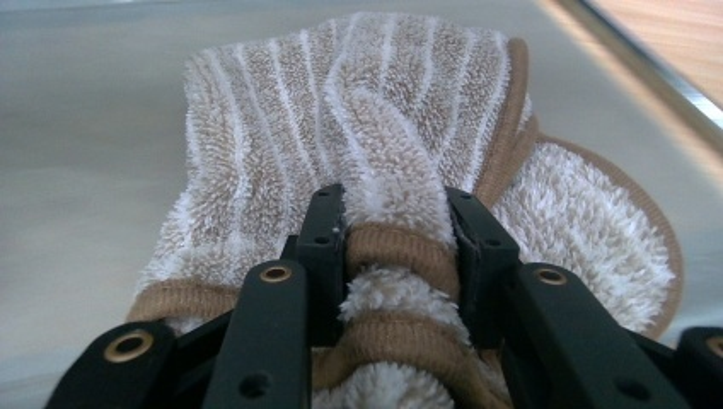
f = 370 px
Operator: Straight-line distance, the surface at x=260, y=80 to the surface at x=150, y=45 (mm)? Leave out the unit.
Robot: 100
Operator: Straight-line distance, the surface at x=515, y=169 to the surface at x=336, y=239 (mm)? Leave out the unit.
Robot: 77
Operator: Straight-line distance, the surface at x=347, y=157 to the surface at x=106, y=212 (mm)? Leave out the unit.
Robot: 97
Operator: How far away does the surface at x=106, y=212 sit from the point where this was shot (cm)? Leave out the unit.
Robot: 13.7
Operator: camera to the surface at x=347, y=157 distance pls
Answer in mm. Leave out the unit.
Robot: 106
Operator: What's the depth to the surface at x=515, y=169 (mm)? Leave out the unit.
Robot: 127
